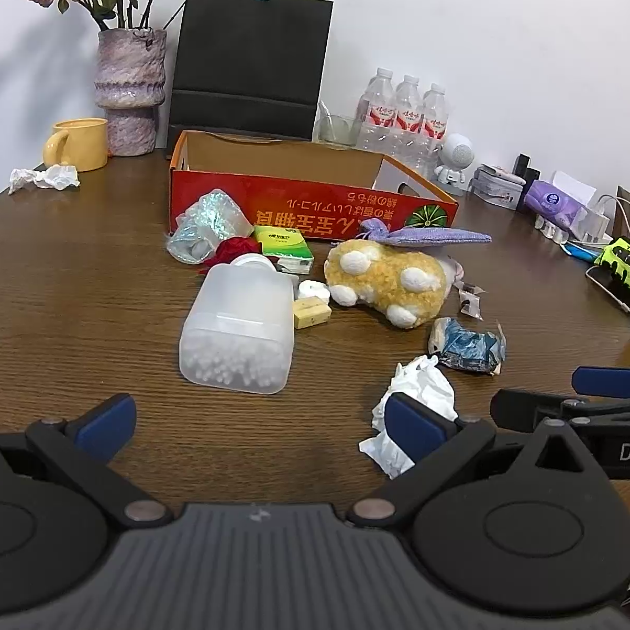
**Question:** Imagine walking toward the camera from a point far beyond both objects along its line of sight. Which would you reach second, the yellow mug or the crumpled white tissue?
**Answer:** The crumpled white tissue.

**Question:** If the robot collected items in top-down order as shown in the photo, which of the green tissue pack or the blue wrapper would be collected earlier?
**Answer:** The green tissue pack.

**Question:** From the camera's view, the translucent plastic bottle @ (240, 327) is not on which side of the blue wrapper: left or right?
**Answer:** Right.

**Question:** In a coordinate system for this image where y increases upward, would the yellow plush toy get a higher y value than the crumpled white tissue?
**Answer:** Yes.

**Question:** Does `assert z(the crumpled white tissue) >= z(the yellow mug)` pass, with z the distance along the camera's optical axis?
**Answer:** No.

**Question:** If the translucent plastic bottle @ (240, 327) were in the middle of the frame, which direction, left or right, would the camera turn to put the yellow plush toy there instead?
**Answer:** Right.

